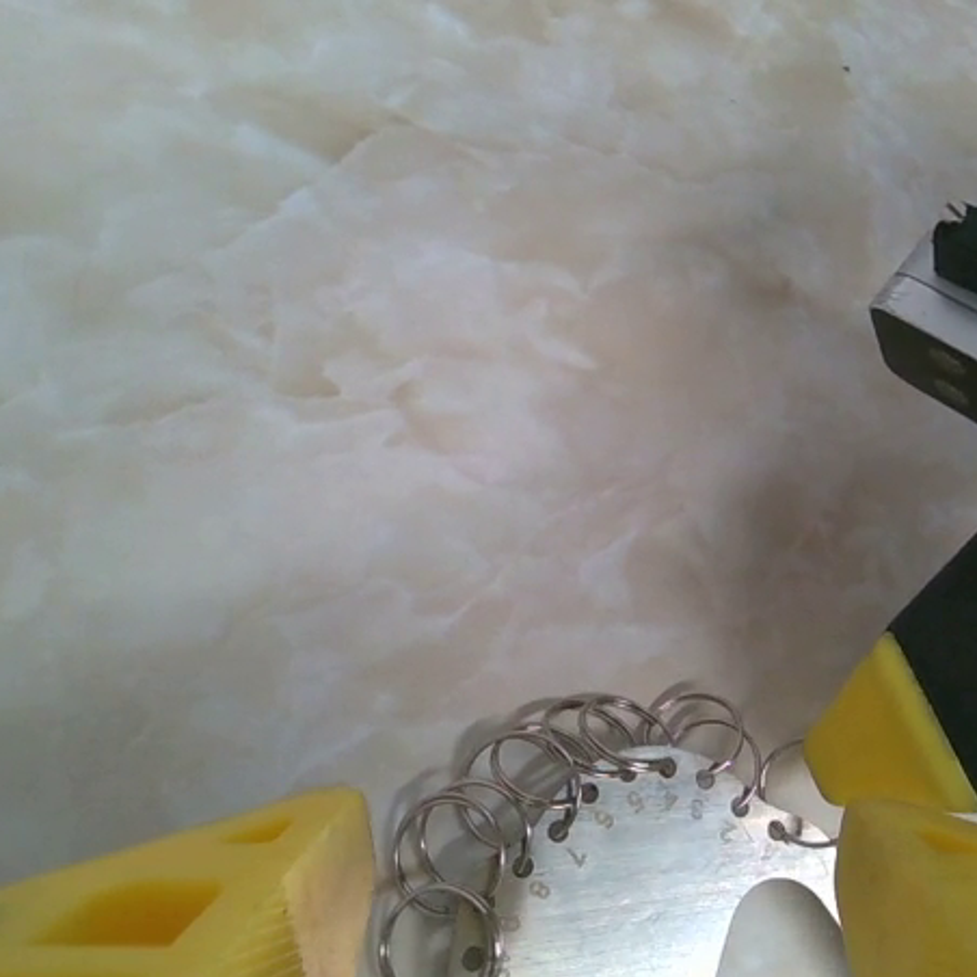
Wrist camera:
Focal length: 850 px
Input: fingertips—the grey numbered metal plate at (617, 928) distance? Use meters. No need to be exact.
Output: 0.10 meters, roughly.
